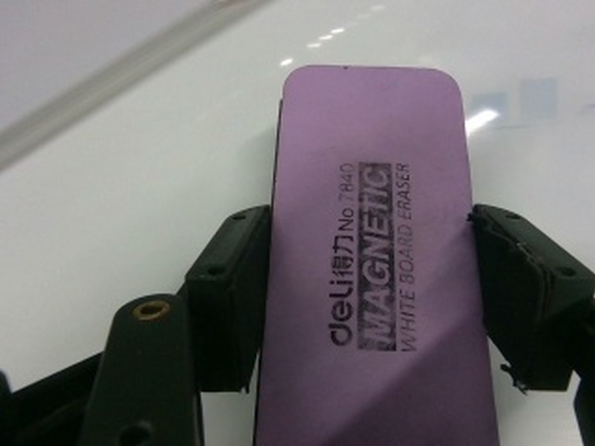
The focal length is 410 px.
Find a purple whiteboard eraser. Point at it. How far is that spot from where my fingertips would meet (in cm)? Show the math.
Where the fingertips would meet: at (367, 250), depth ~ 11.4 cm
Purple whiteboard eraser: at (374, 374), depth ~ 7.7 cm
Forward = object depth - fingertip depth = 7.7 - 11.4 = -3.7 cm
Right of the fingertips ~ -0.2 cm
Down from the fingertips ~ 2.2 cm
Straight-line distance = sqrt(forward**2 + right**2 + down**2) = sqrt((-3.7)**2 + (-0.2)**2 + 2.2**2) = 4.3 cm
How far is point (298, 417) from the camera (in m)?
0.074
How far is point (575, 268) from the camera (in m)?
0.069
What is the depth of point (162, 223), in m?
0.144
